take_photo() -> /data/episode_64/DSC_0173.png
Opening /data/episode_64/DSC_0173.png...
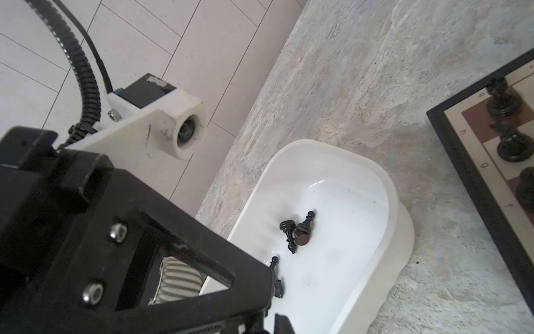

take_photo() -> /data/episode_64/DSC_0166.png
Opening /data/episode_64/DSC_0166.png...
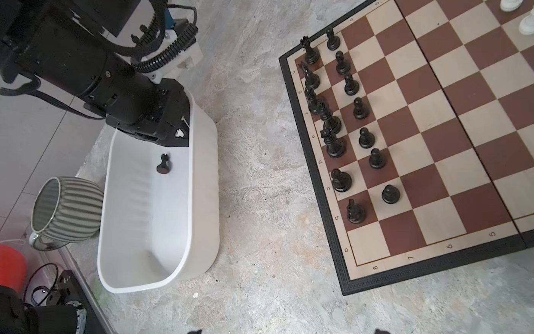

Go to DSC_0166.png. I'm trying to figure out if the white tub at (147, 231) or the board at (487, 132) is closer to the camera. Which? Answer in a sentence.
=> Comparing the white tub at (147, 231) and the board at (487, 132), the smaller distance from the camera belongs to the board.
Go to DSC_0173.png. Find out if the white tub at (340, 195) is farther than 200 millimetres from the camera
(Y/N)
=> Y.
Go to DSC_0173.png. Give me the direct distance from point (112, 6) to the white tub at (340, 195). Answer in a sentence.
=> The real-world distance between point (112, 6) and the white tub at (340, 195) is approximately 480 millimetres.
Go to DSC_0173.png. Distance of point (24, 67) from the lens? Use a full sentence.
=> The distance from the camera to point (24, 67) comes out to 417 millimetres.
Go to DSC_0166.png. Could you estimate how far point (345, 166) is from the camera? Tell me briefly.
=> The z-distance from the camera to point (345, 166) is 266 millimetres.
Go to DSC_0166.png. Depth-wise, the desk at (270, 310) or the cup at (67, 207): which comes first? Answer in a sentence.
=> In the depth comparison of the desk at (270, 310) and the cup at (67, 207), the closer one is the desk.
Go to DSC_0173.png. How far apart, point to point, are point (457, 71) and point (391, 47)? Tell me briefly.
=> The distance of point (457, 71) from point (391, 47) is about 93 millimetres.
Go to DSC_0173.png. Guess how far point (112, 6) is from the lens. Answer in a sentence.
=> The estimated depth of point (112, 6) from the camera is 453 millimetres.
